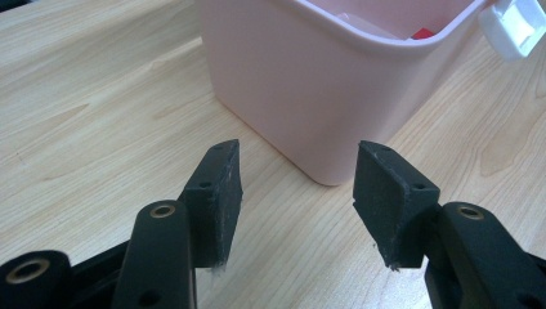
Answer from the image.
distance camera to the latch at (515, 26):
14 cm
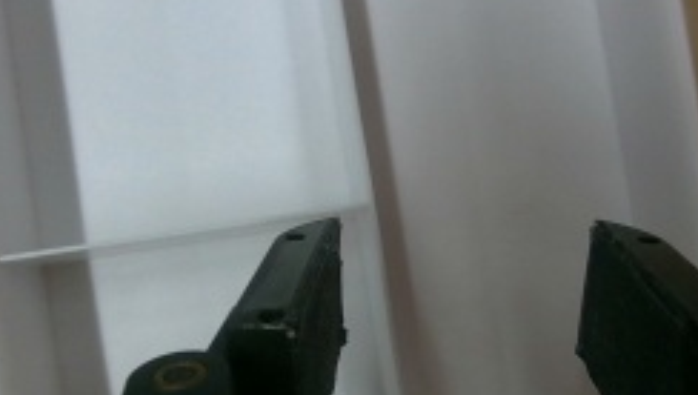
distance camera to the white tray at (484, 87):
16 cm
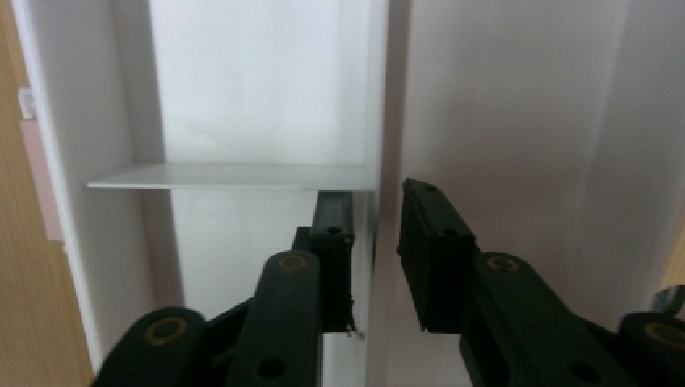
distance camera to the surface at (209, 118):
11 cm
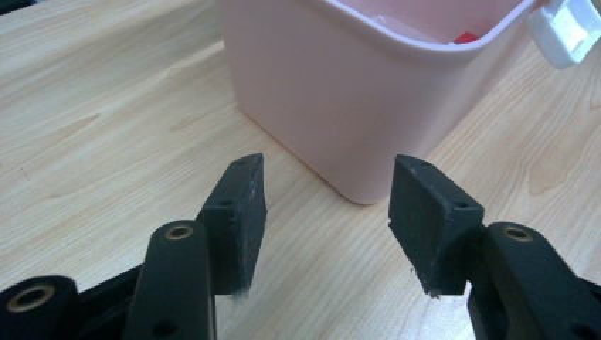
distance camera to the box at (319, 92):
16 cm
